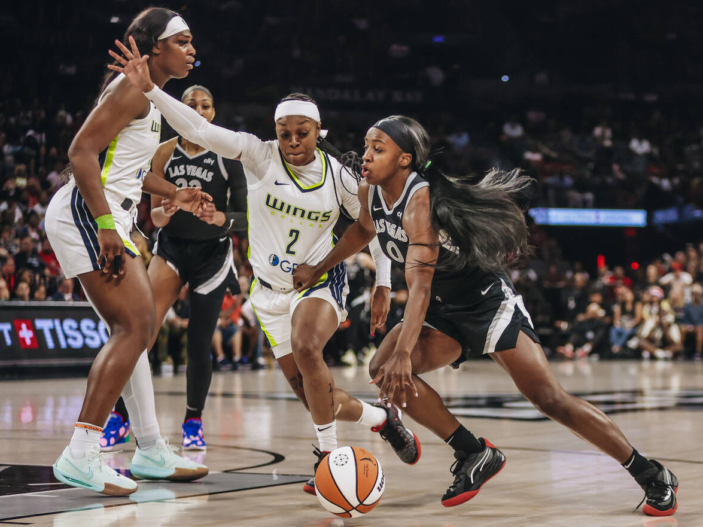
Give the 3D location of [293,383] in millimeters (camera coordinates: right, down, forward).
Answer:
(-296, 613, 4833)

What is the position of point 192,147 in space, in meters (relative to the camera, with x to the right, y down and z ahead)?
(-1.03, -0.76, 6.18)

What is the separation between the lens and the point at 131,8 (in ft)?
70.4

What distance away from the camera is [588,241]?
24678 mm

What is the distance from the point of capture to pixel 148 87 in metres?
4.22

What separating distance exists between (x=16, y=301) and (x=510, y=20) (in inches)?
807

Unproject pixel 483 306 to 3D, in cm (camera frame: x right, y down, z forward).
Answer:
(60, 20, 433)

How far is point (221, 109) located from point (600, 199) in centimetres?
963

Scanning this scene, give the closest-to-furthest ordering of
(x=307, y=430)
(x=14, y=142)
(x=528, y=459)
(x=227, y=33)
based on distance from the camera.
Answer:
(x=528, y=459)
(x=307, y=430)
(x=14, y=142)
(x=227, y=33)

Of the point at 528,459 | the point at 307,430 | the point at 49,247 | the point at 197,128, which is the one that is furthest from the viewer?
the point at 49,247

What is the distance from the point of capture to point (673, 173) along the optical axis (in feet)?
80.7

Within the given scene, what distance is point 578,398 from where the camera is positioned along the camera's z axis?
4.15m

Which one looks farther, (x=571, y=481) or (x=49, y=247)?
(x=49, y=247)

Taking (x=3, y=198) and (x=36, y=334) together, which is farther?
(x=3, y=198)

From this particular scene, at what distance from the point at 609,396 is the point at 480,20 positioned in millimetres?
19932

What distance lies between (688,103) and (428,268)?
83.5 ft

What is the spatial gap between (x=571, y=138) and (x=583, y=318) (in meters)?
8.31

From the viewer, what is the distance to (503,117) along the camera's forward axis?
2663cm

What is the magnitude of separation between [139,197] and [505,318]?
1849mm

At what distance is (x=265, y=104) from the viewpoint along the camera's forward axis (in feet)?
71.6

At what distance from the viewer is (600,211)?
2347 cm

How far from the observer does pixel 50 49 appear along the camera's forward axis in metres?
19.6

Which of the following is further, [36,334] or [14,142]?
[14,142]
